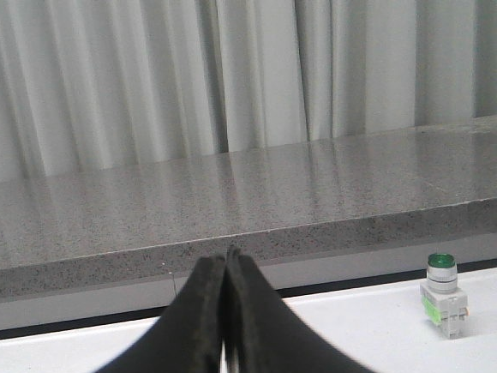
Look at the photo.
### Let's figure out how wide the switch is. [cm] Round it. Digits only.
4

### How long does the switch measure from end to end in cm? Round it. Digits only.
9

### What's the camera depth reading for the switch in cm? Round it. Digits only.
42

